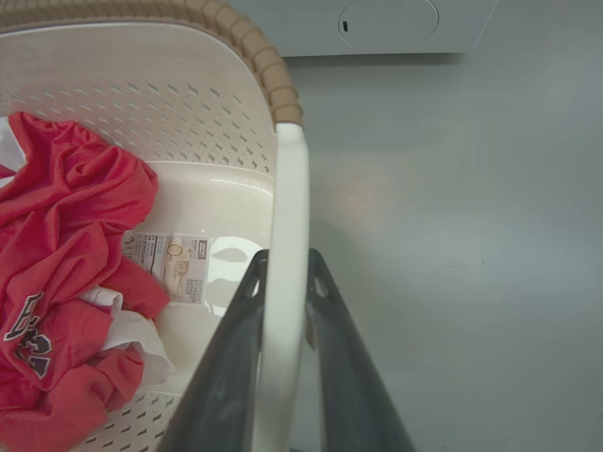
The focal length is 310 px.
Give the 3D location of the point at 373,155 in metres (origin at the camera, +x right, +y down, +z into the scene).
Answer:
(0.058, -0.056, 0.254)

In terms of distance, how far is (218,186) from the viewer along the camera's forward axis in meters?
0.238

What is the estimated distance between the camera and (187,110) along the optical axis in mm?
187

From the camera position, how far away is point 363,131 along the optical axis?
10.24 inches

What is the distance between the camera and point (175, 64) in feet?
0.525

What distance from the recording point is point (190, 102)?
18.1 centimetres

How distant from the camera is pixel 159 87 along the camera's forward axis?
177mm

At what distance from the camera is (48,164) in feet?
0.638

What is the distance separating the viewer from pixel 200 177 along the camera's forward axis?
23.8 centimetres

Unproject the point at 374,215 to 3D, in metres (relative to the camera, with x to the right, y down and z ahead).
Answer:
(0.057, -0.008, 0.244)

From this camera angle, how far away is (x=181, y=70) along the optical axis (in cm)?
16.3
